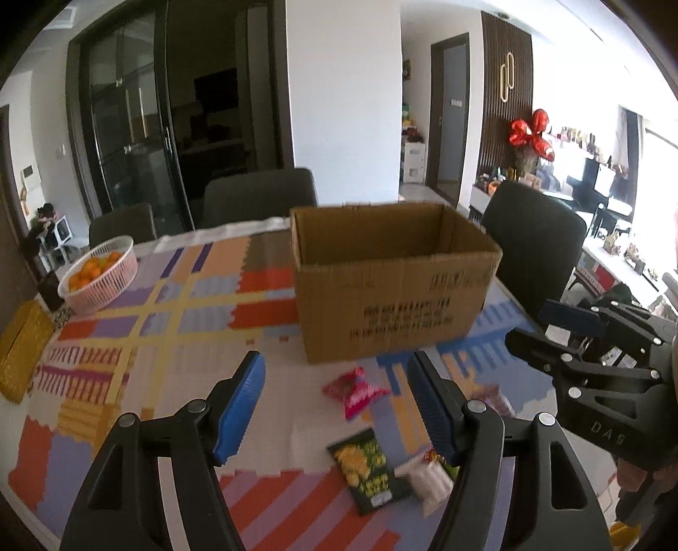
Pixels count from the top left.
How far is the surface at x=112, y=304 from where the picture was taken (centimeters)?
It's roughly 42.4 cm from the lens.

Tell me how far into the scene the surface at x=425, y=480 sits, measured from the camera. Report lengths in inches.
I'd say 7.2 in.

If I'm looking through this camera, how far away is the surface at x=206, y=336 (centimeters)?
36.3 cm or so.

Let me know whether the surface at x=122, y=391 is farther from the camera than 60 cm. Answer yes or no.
No

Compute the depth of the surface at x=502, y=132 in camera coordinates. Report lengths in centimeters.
I'd say 181.9 cm.

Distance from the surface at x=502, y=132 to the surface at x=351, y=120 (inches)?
Around 70.9 in, point to point.

